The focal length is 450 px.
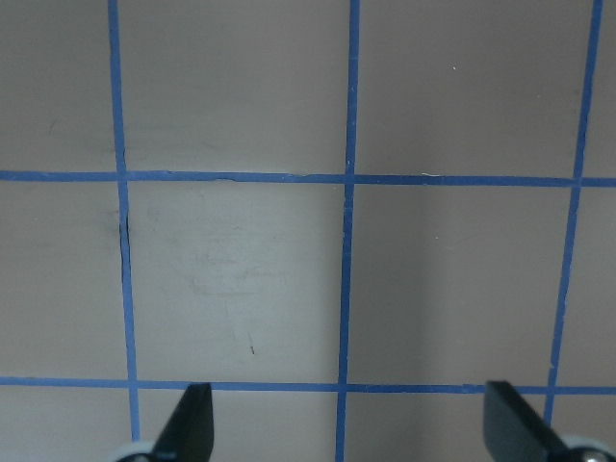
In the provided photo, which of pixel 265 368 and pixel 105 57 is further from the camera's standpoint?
pixel 265 368

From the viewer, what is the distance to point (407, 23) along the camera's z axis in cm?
44.3

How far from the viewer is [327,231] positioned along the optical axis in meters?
0.479

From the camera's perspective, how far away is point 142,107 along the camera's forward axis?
0.457 metres

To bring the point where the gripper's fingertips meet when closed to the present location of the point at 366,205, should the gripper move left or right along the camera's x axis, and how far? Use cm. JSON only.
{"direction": "right", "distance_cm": 4.6}

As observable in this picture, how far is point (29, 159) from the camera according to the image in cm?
46.6

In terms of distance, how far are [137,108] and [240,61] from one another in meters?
0.117

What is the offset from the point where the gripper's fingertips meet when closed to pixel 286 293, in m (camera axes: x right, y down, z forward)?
(-0.040, 0.011, 0.330)

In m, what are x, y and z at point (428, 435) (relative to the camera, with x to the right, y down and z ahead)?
(0.136, 0.240, 0.519)

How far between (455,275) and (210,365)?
0.958 ft

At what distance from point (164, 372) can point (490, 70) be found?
1.571 feet

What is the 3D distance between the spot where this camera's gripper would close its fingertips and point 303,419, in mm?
391

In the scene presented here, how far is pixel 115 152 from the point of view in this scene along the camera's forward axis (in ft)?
1.524

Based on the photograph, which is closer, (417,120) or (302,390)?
(417,120)

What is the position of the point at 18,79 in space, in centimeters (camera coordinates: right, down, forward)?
(-30.0, -15.4, 45.2)

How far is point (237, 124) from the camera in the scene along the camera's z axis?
46.0 centimetres

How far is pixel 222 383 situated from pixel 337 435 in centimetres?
14.7

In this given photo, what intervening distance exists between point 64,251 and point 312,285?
0.272 m

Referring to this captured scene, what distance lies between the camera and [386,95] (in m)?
0.455

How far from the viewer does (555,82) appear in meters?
0.453

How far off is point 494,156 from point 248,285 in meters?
0.295

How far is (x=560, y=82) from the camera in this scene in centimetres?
45.3

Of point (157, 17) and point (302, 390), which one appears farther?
point (302, 390)

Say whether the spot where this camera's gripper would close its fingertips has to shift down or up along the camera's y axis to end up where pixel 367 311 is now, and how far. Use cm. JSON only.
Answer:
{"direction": "down", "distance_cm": 3.2}

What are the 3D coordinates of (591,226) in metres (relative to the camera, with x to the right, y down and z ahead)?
(0.300, -0.004, 0.477)
